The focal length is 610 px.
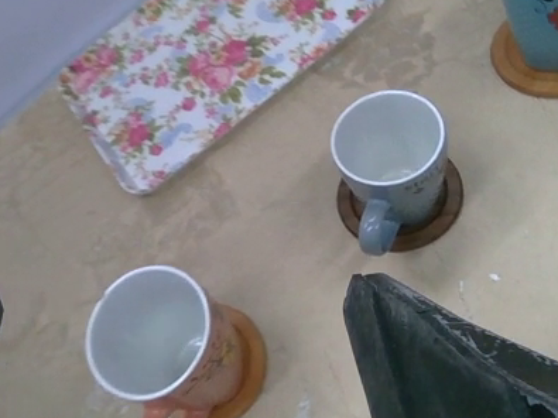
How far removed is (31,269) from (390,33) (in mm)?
386

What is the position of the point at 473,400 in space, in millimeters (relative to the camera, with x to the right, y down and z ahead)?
(27, 27, 89)

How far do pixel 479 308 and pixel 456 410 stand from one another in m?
0.339

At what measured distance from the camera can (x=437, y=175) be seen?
385 mm

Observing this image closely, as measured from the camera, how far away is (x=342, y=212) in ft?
1.539

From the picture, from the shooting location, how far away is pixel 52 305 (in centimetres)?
51.6

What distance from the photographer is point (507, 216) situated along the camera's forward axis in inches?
17.24

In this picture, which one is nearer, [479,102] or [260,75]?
[479,102]

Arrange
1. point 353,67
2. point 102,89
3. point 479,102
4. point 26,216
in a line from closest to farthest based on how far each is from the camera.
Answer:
point 479,102
point 353,67
point 26,216
point 102,89

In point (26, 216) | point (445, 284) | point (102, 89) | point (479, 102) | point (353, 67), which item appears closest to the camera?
point (445, 284)

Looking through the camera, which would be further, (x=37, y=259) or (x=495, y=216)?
(x=37, y=259)

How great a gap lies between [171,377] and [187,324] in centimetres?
4.0

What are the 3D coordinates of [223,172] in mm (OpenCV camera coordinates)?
(-49, -31, 525)

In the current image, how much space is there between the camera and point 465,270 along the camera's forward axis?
430 mm

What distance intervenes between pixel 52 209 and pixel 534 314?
0.415 metres

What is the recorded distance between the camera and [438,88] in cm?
50.0

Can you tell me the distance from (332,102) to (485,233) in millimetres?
168

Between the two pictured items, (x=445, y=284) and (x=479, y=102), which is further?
(x=479, y=102)

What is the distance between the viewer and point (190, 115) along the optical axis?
561 mm

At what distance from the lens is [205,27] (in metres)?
0.608

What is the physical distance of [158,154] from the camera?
21.70 inches

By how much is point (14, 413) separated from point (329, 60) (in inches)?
15.84

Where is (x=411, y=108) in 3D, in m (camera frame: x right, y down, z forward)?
(0.083, -0.065, 0.397)
